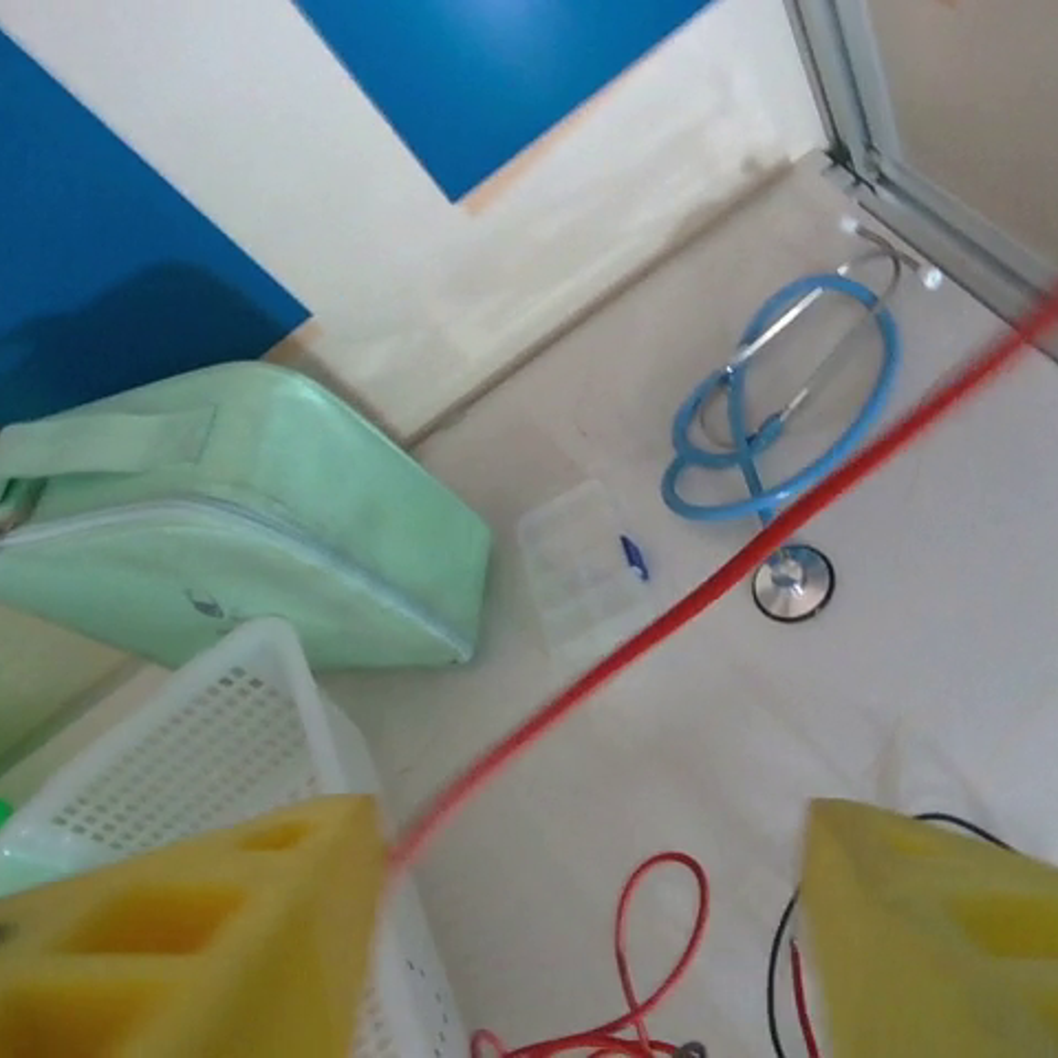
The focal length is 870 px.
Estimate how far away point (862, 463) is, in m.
0.478
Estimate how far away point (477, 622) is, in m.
0.549
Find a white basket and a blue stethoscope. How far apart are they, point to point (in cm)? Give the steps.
White basket: at (241, 739), depth ~ 55.3 cm
Blue stethoscope: at (794, 583), depth ~ 46.9 cm
Difference across the image ~ 35.0 cm
Depth difference = 55.3 - 46.9 = 8.4 cm
Straight-line distance = sqrt(difference across the image**2 + depth difference**2) = sqrt(35.0**2 + 8.4**2) = 36.0 cm
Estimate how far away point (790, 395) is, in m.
0.536
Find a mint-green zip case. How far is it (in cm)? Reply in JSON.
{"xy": [168, 512], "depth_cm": 39.8}
